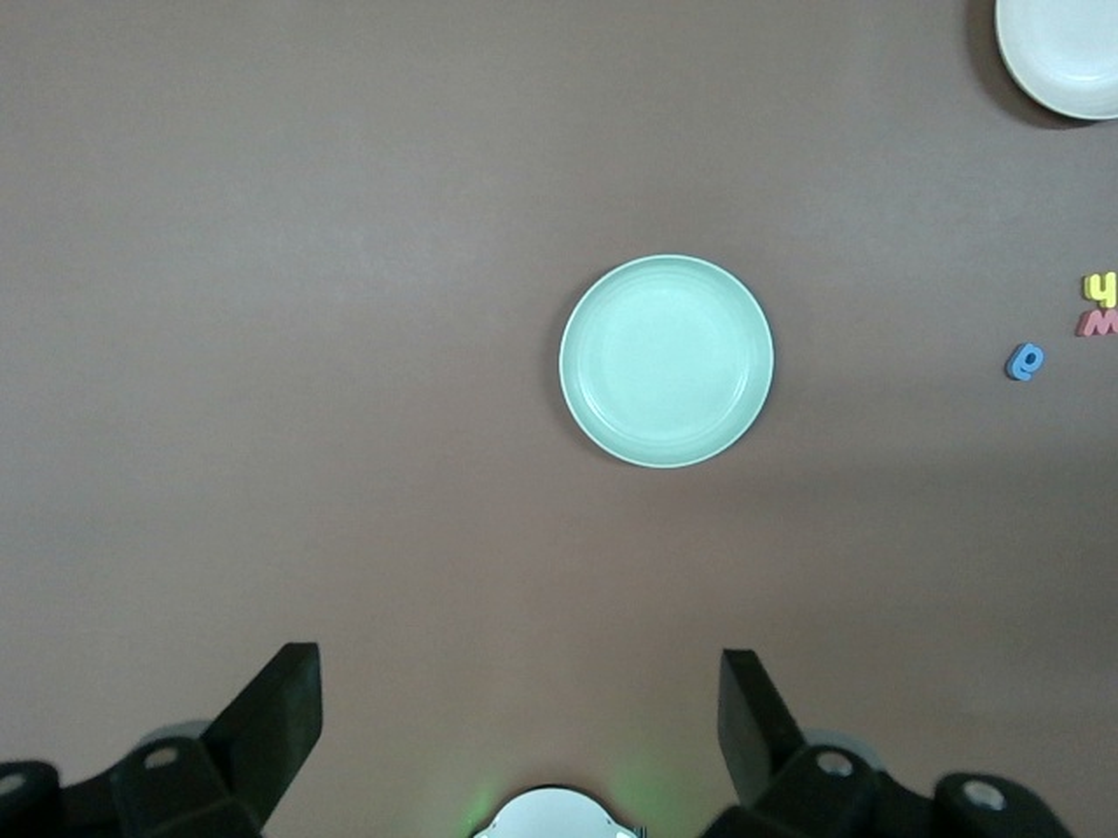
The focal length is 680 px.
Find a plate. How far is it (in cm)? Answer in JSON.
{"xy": [666, 353], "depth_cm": 65.3}
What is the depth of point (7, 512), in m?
0.691
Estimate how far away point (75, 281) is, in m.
0.649
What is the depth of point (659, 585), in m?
0.699
